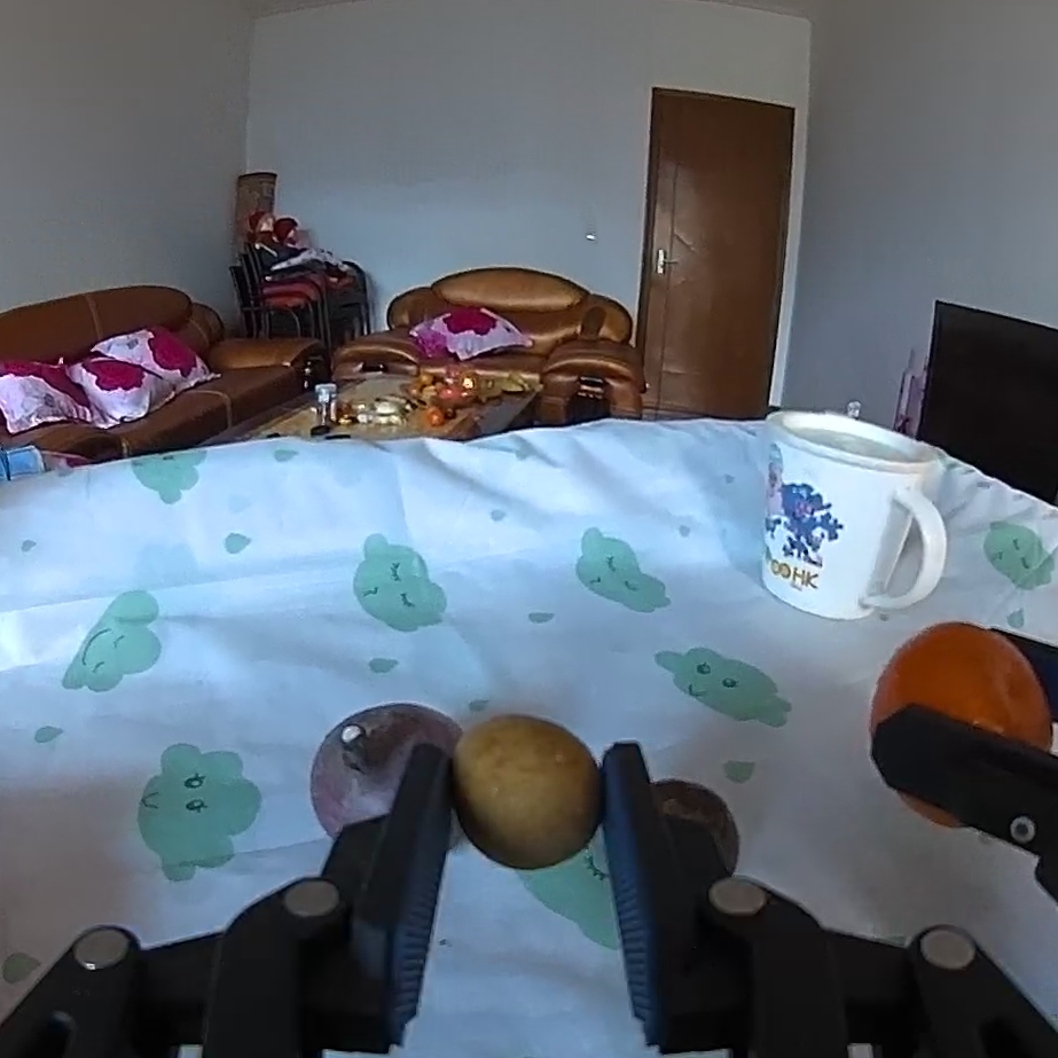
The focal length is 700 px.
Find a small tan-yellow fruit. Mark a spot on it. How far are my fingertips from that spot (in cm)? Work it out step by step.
Where the fingertips would meet: pixel (523, 770), depth ≈ 13.1 cm
Small tan-yellow fruit: pixel (529, 794), depth ≈ 11.0 cm
Forward = object depth − fingertip depth = 11.0 − 13.1 = -2.1 cm
Right of the fingertips ≈ 0.1 cm
Down from the fingertips ≈ -0.2 cm
Distance = √(forward² + right² + down²) = √((-2.1)² + 0.1² + (-0.2)²) = 2.1 cm
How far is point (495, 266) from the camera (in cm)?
394.5
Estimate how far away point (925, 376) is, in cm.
187.2
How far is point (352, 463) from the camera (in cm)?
37.9
